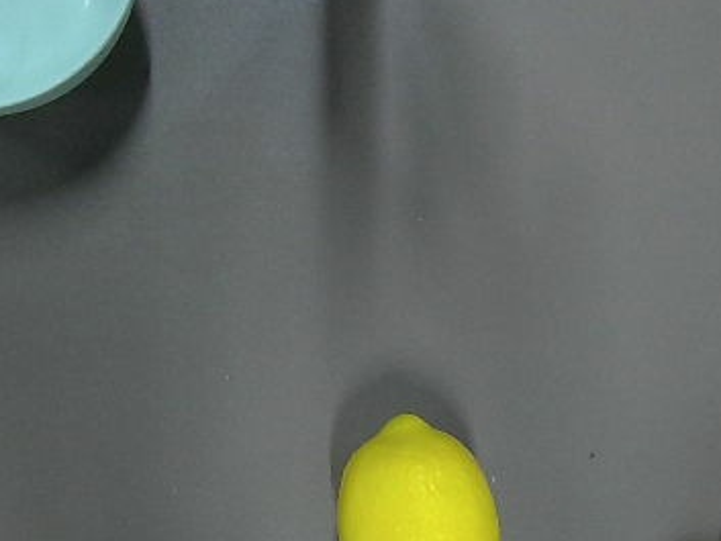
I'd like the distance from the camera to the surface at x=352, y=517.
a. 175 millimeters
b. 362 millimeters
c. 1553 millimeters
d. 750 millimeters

b.

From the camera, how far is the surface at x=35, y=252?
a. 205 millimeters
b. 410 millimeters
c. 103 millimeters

b.

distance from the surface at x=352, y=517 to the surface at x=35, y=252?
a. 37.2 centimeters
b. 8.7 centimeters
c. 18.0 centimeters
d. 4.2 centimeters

c.

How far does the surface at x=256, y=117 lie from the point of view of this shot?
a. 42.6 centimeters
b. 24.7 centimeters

a.

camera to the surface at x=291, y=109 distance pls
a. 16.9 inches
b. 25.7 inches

a.

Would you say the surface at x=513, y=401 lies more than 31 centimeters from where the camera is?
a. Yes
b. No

a.

